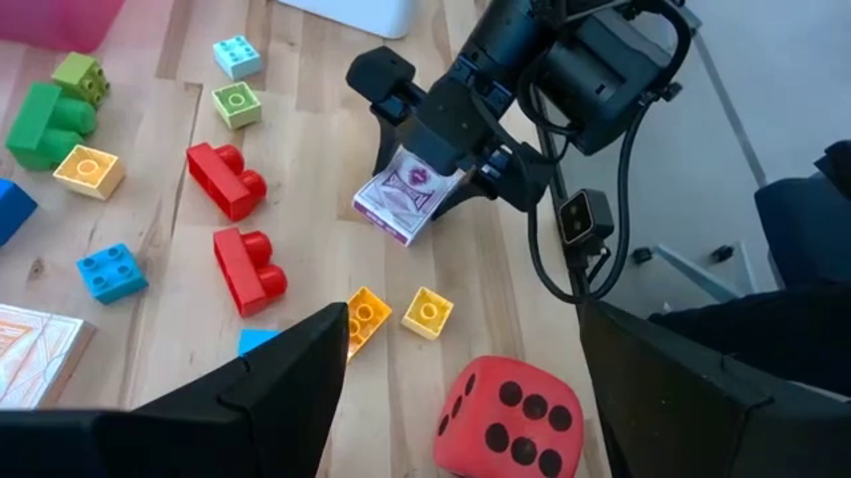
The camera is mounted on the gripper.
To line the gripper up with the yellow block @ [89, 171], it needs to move 11.1 inches to the left.
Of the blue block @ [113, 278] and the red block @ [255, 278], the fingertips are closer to the red block.
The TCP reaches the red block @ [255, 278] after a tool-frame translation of 5.5 inches to the left, 3.1 inches down and 7.7 inches forward.
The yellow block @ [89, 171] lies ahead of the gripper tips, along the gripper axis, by 9.5 inches.
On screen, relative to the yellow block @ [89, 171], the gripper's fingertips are lower.
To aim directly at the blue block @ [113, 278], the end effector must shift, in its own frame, down.
